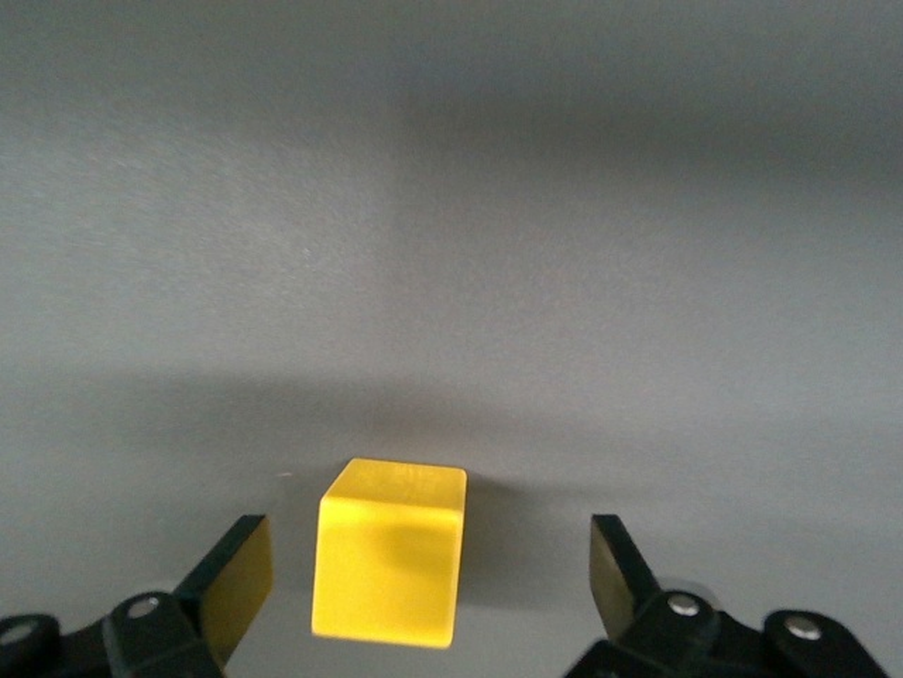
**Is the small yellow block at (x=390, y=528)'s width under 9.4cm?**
yes

